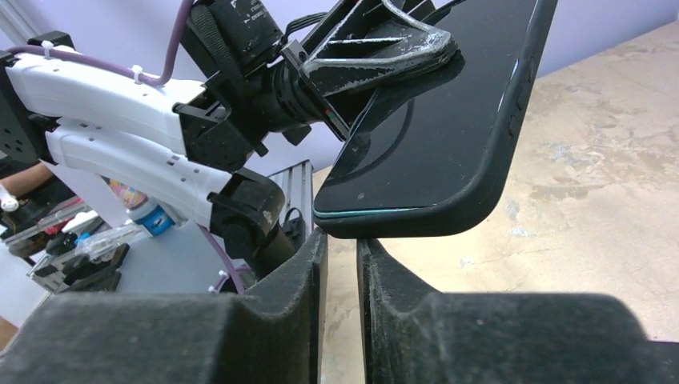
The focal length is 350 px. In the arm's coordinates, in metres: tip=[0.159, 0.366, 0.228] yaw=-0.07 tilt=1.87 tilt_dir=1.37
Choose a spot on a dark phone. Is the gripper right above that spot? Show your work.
Dark phone: at (413, 184)
Going straight down, the gripper lands at: (342, 233)
Error right in the image ≈ 0.036 m
Error up in the image ≈ -0.027 m, after correcting for the viewing angle (in raw pixels, the point is above the landing spot)
Image right, in the arm's axes = (cos(yaw), sin(yaw)) = (cos(-0.07), sin(-0.07)) = (0.998, -0.070)
Image up, in the arm's axes = (-sin(yaw), cos(yaw)) = (0.070, 0.998)
Move = error right * image right + error up * image up = 0.036 * (0.998, -0.070) + (-0.027) * (0.070, 0.998) = (0.034, -0.029) m
New position = tip + move = (0.159, 0.366) + (0.034, -0.029) = (0.193, 0.337) m
Distance to move = sqrt(0.034^2 + (-0.029)^2) = 0.045 m
Lined up (within 0.02 m)? 0.045 >= 0.02, so no
